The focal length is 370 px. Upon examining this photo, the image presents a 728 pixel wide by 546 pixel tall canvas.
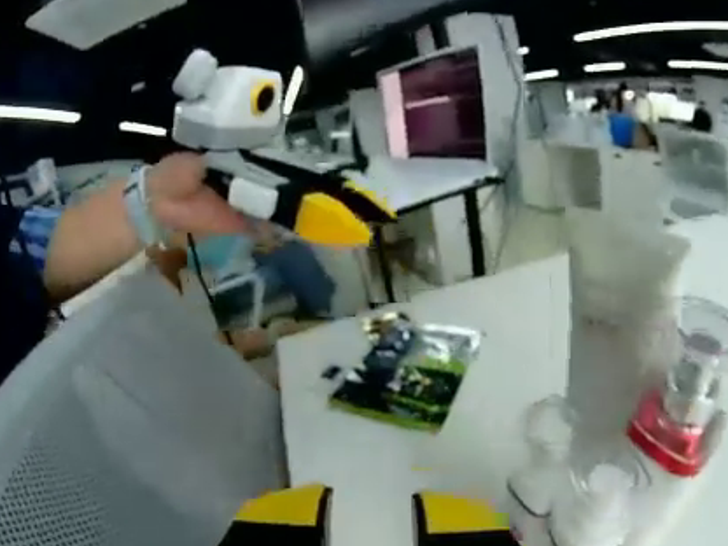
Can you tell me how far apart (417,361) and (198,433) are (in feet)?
0.750

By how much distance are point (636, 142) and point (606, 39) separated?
2.429 metres

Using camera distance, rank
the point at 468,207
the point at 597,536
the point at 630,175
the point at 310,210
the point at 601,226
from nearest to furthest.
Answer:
the point at 597,536, the point at 601,226, the point at 310,210, the point at 468,207, the point at 630,175

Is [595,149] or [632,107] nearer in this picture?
[595,149]

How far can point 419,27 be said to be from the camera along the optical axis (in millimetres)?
589

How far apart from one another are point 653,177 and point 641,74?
2.568 metres

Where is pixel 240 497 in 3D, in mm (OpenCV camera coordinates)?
(-99, 171, 238)

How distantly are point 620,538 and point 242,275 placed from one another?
1485mm

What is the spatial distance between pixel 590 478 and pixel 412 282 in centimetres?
211.2

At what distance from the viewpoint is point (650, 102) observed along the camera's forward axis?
2.979 m

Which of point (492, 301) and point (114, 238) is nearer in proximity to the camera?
point (114, 238)

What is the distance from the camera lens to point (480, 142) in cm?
61.8

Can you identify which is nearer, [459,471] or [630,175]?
[459,471]

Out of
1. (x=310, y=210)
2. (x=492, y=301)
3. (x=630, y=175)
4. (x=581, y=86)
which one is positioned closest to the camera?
(x=310, y=210)

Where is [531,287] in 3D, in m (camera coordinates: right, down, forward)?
(0.233, 0.016, 0.483)

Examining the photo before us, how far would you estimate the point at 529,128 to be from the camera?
347.3 cm

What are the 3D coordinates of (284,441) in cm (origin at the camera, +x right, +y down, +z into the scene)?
(-7.9, 16.2, 32.9)

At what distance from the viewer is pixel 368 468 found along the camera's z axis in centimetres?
25.9

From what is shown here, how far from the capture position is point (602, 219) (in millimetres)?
130

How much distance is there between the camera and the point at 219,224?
28.2 centimetres

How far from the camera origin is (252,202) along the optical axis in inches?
9.34

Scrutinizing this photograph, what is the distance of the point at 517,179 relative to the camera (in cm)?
353.1

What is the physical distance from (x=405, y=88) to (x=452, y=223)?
4.469 ft
